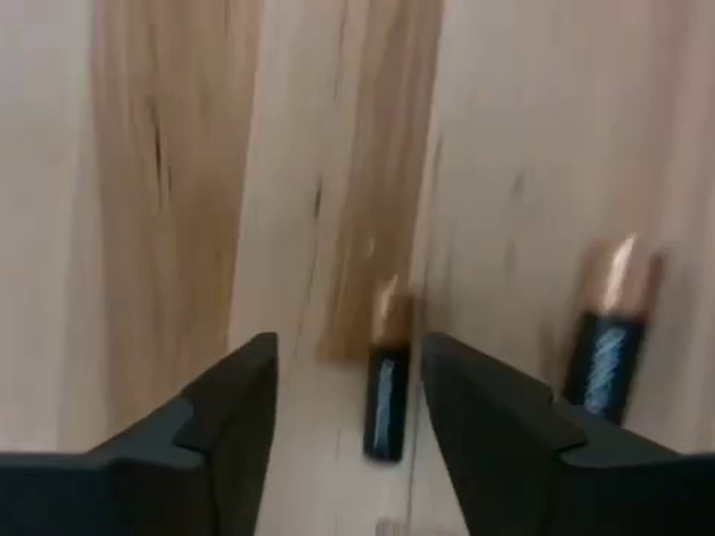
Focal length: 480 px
In this picture, how far from the camera is the spot at pixel 666,189 in inches? No need to be exact. Answer in JSON.
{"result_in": 5}
what depth is the spot at pixel 706,410 at
Report lengths in inches. No need to be exact. Answer in JSON.
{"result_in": 5}
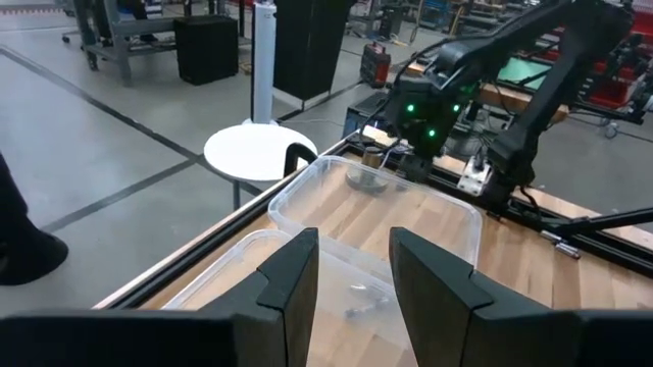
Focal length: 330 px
In this picture, how far from the camera is the spot at pixel 631,199 in inches? No need to be exact. Answer in JSON.
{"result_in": 109}
what depth is the spot at pixel 502,268 at
Report lengths in inches. No need to be exact. Answer in JSON.
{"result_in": 23}
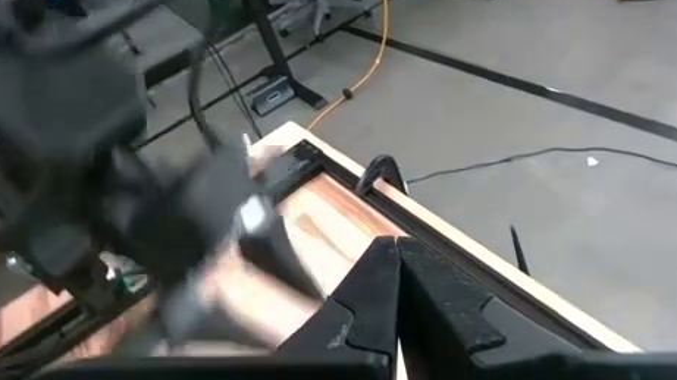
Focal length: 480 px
In this picture, how far from the camera is the spot at pixel 569,273 in inches? No need to be exact. Answer in JSON.
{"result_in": 59}
what depth is the spot at pixel 356,37 at
Report lengths in inches. No need to be exact. Answer in JSON.
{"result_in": 128}
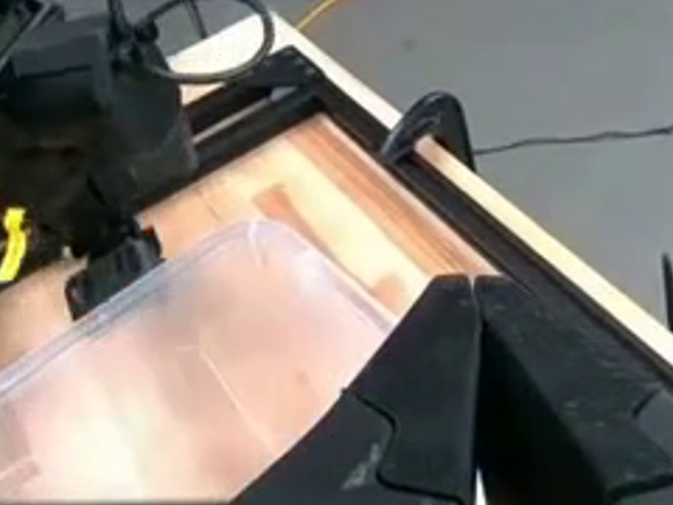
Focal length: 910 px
In this picture, how far from the camera is the spot at pixel 60,427 in inches? No need to be exact. Answer in JSON.
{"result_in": 24}
what depth is the spot at pixel 46,189 at
Report lengths in inches. No need to be exact. Answer in JSON.
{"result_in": 21}
